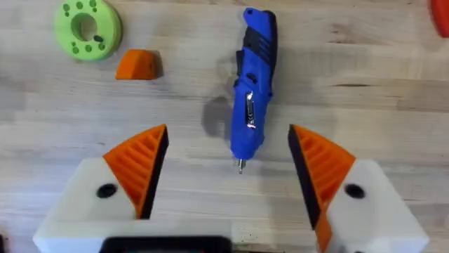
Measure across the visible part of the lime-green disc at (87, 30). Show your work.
True size ≈ 9.0 cm
Endpoints: (55, 30), (121, 30)
Size in pixels = 121 - 55 = 66 px
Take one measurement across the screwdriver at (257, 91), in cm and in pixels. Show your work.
True size ≈ 5.2 cm
Endpoints: (234, 90), (272, 93)
Size in pixels = √((272 - 234)² + (93 - 90)²) = 38 px
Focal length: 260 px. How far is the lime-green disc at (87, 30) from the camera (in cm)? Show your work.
Depth = focal length · true size / size in pixels = 260 · 9.0 / 66 = 35.5 cm
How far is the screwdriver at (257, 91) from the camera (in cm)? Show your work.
Depth = focal length · true size / size in pixels = 260 · 5.2 / 38 = 35.6 cm
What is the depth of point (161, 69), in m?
0.379
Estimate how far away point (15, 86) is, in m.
0.390
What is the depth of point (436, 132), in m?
0.382
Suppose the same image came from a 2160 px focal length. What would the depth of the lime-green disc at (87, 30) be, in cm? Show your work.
Depth = focal length · true size / size in pixels = 2160 · 9.0 / 66 = 294.5 cm
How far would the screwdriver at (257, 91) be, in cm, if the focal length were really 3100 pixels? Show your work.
Depth = focal length · true size / size in pixels = 3100 · 5.2 / 38 = 424.2 cm
